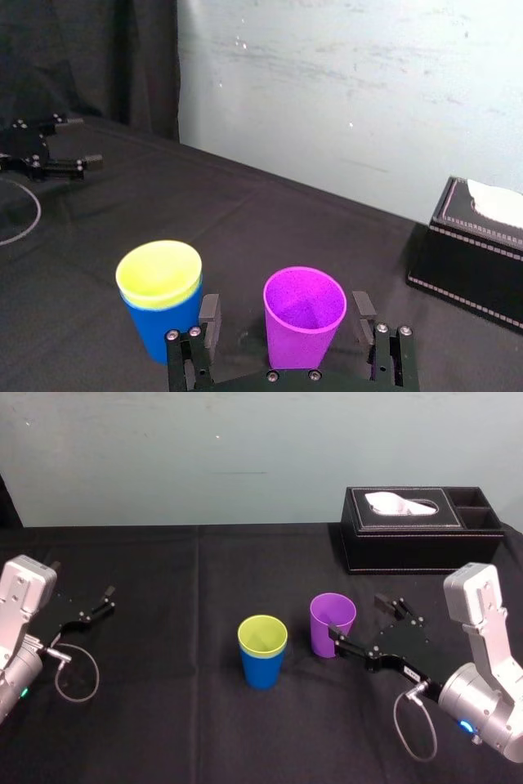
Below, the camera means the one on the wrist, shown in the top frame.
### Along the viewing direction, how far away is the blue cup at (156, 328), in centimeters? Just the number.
24.1

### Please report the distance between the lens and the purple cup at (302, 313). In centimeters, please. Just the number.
29.1

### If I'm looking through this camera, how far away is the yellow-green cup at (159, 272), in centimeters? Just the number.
28.1

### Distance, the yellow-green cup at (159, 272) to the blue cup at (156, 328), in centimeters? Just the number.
5.3

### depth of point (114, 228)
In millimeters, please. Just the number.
440

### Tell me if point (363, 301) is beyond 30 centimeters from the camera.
no

